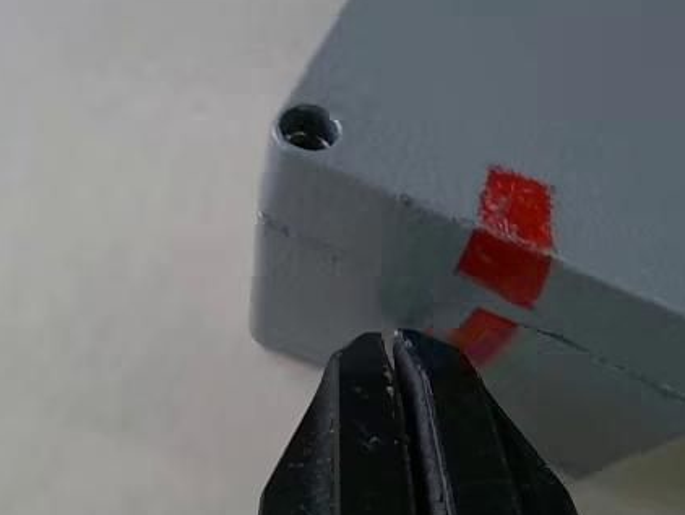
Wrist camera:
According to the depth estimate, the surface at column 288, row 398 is 5 inches from the camera.
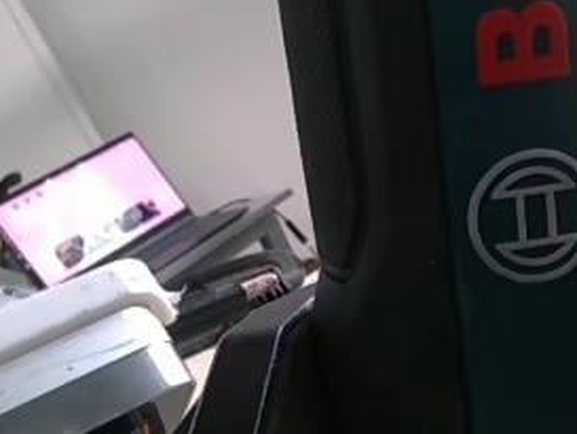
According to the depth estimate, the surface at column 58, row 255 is 57 inches from the camera.
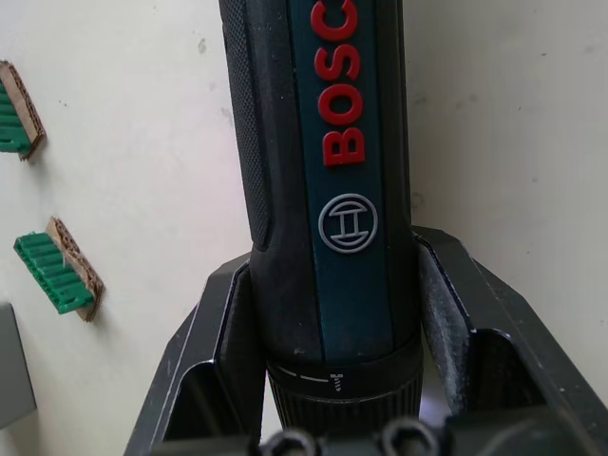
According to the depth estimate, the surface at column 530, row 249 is 3 inches from the camera.
